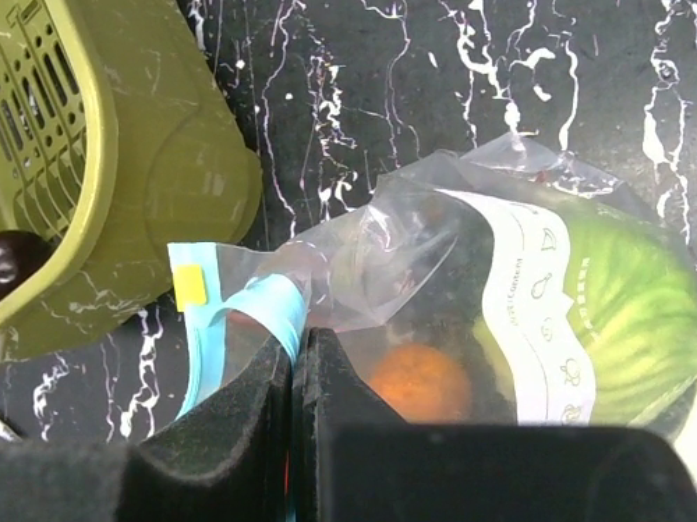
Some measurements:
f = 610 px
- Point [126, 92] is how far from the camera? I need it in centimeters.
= 28.8
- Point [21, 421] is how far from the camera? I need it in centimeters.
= 54.0
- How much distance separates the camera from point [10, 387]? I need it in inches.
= 21.4
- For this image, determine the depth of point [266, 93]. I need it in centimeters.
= 41.9
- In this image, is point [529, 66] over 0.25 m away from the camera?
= Yes.
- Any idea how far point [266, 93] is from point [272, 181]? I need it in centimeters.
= 6.1
